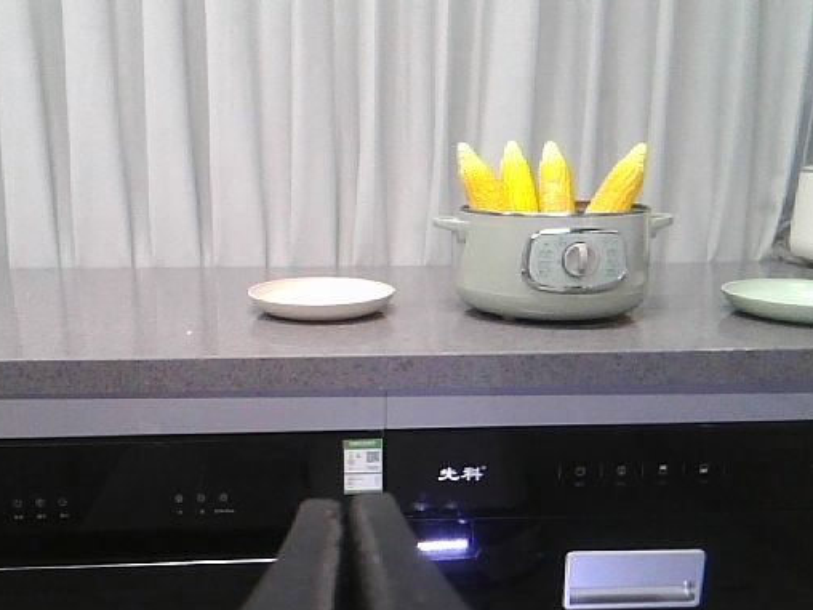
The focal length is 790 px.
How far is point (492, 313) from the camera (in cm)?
99.8
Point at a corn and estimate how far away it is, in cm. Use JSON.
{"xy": [620, 191], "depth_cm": 100.0}
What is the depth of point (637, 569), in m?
0.891
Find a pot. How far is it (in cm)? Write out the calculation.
Location: (576, 264)
Opposite edges: (552, 213), (552, 319)
Size in pixels = 319 - 213 = 106 px
Actual size ≈ 12.2 cm
Distance from the camera = focal length * actual size / size in pixels = 790 * 12.2 / 106 = 90.9 cm
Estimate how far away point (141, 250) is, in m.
1.438
